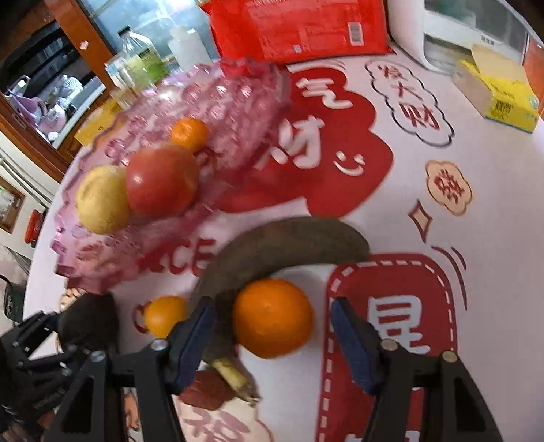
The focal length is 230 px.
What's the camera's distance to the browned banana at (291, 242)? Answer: Approximately 12.9 centimeters.
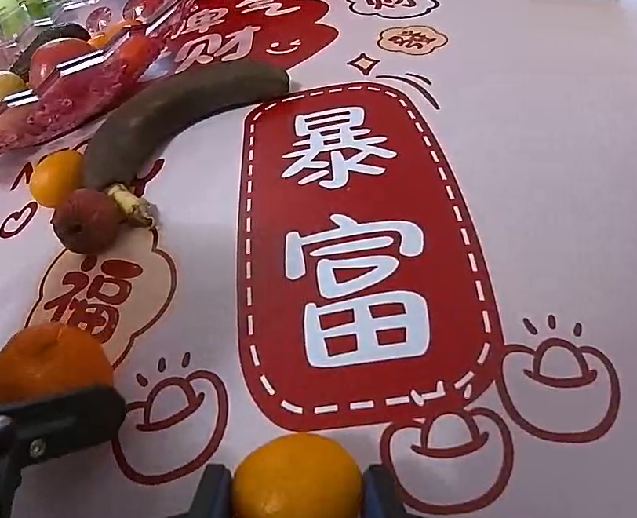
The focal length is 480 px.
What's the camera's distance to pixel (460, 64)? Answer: Approximately 28.1 centimeters.
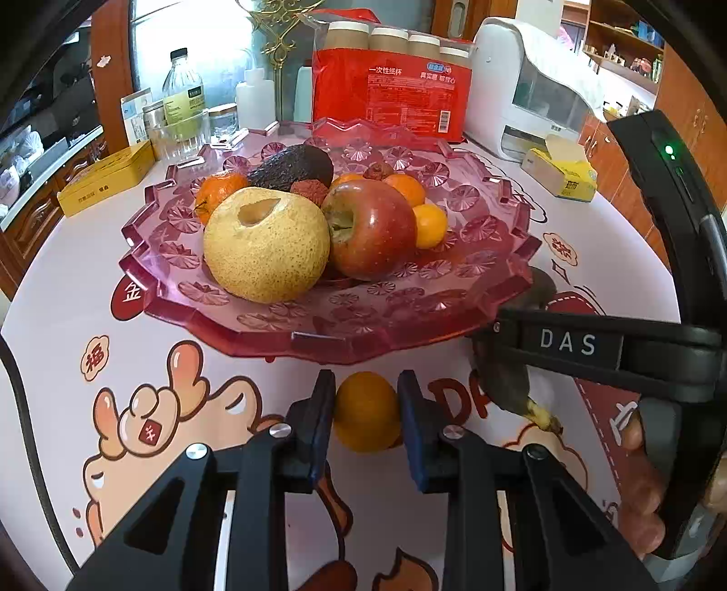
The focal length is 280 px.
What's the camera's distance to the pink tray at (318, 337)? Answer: Approximately 8.9 centimeters.
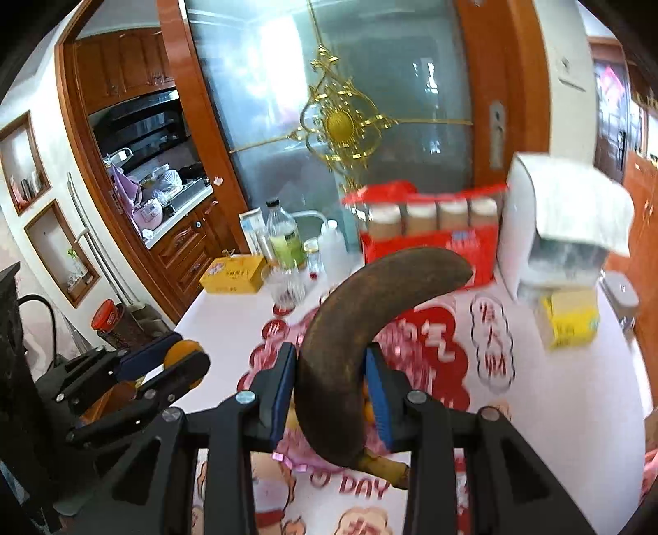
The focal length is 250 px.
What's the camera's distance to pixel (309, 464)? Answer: Approximately 25.7 centimeters.
